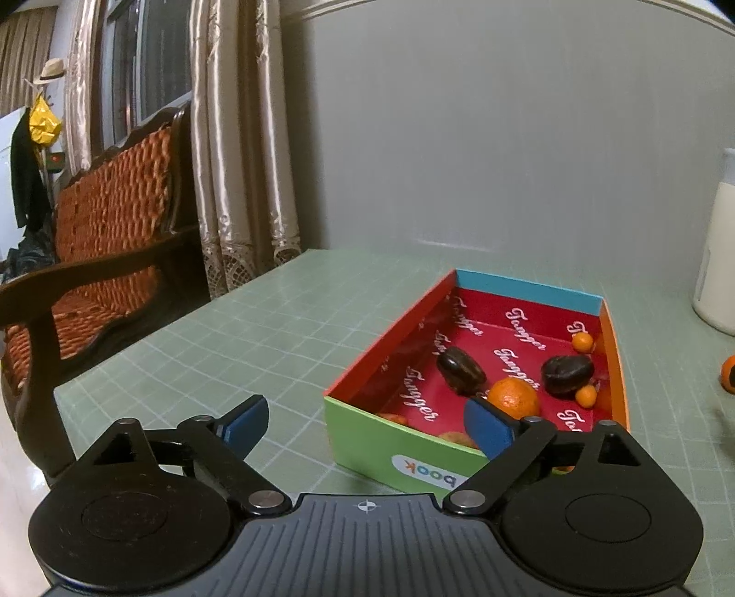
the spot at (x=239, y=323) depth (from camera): 406 millimeters
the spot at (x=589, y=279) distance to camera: 502 millimeters
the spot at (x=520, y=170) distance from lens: 505 millimeters
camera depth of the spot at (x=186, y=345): 360 millimeters
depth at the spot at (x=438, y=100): 518 millimeters
